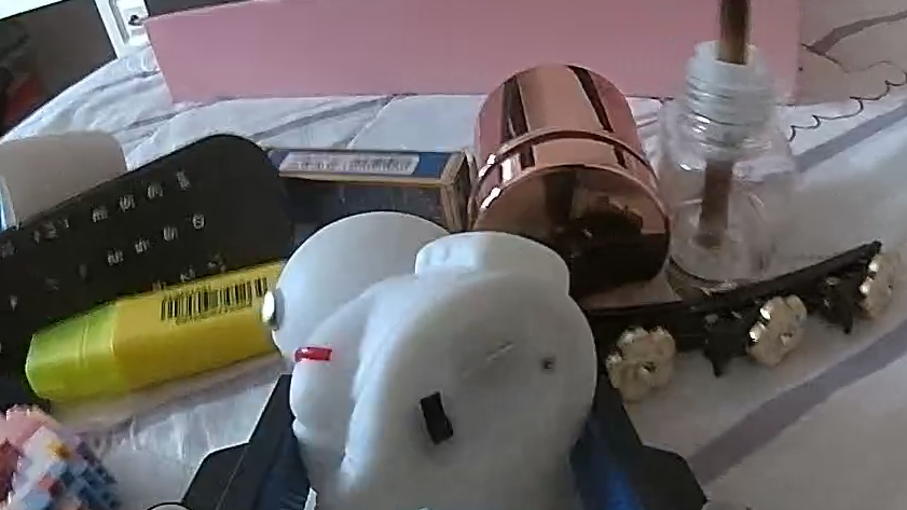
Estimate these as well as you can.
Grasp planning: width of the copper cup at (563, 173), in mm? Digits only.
39
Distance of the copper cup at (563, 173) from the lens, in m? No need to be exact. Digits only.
0.13
